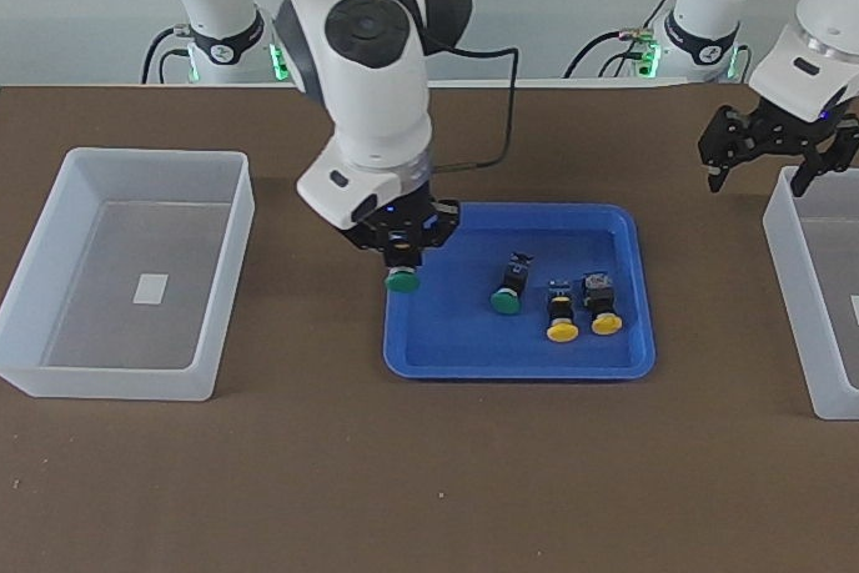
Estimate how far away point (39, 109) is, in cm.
119.8
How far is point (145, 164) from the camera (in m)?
1.04
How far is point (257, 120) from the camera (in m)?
1.20
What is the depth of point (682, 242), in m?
1.07
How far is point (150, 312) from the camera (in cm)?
99.1
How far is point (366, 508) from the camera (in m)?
0.85
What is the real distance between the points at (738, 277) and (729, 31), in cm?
48.4
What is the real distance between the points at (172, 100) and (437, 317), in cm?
57.8
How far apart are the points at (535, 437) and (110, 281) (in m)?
0.59
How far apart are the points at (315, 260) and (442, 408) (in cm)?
27.8
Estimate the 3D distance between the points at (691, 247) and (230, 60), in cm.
80.8
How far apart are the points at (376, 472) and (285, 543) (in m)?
0.12
